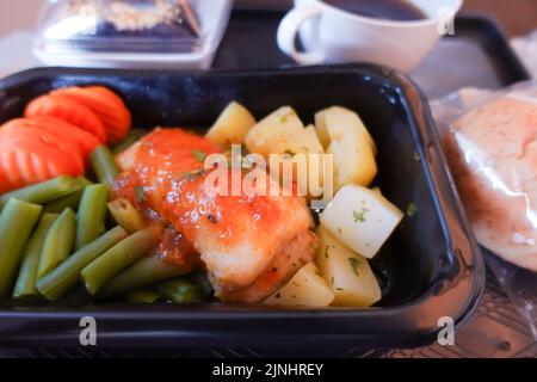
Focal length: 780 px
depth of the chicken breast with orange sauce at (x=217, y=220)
Close to 30.3 centimeters.
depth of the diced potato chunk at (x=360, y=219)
Close to 31.9 centimeters.
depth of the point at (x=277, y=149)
Close to 34.4 centimeters.
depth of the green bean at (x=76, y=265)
Close to 30.4 centimeters.
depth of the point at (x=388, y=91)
Close to 35.2 centimeters.
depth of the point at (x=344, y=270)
Close to 31.1 centimeters.
